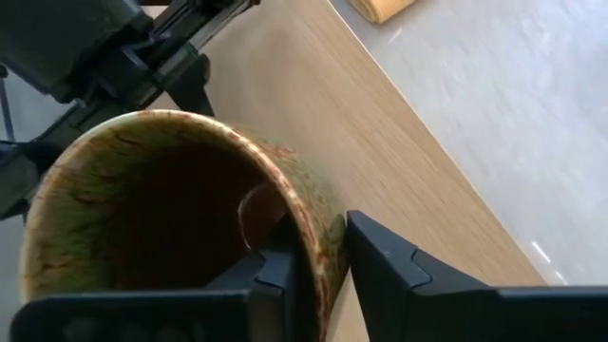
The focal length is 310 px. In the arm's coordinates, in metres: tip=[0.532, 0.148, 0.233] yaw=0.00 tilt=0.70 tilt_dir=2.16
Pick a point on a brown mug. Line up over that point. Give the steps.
Brown mug: at (169, 189)
Going straight down, the gripper lands at: (408, 232)
Offset right in the picture ~ -0.066 m
Offset up in the picture ~ 0.015 m
Picture right, in the arm's axes = (cos(yaw), sin(yaw)) = (cos(0.00), sin(0.00)) = (1.000, 0.000)
Picture up, in the arm's axes = (-sin(yaw), cos(yaw)) = (0.000, 1.000)
Move = offset right * picture right + offset up * picture up = -0.066 * (1.000, 0.000) + 0.015 * (0.000, 1.000) = (-0.066, 0.015) m
Goal = tip + move = (0.532, 0.148) + (-0.066, 0.015) = (0.466, 0.163) m
Distance to move = sqrt((-0.066)**2 + 0.015**2) = 0.068 m
Lined up already (within 0.02 m)? 0.068 >= 0.02, so no
